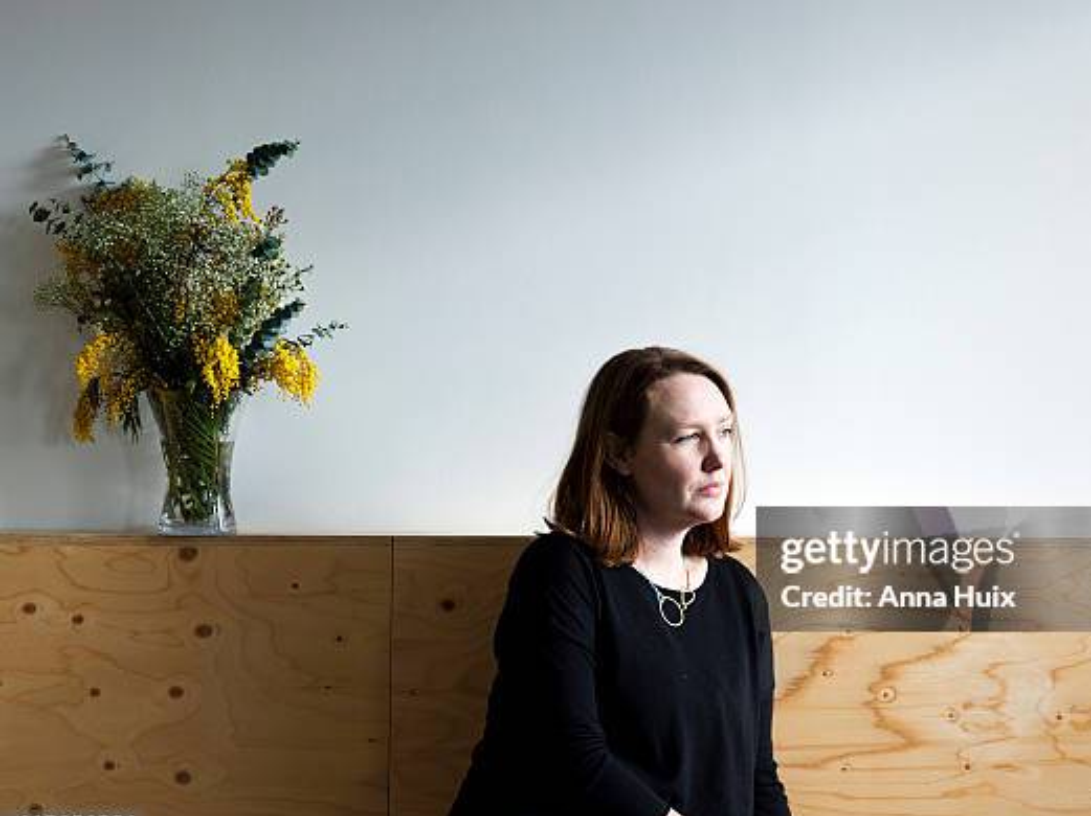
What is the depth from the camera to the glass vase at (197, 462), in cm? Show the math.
Edges: (188, 398), (199, 534)
True size across the line of sight: about 21.8 cm
Size in the image = sqrt((199 - 188)^2 + (534 - 398)^2) = 136 px
Focal length: about 1560 px
Distance from the camera = focal length * true size / size in the image = 1560 * 21.8 / 136 = 250.1 cm
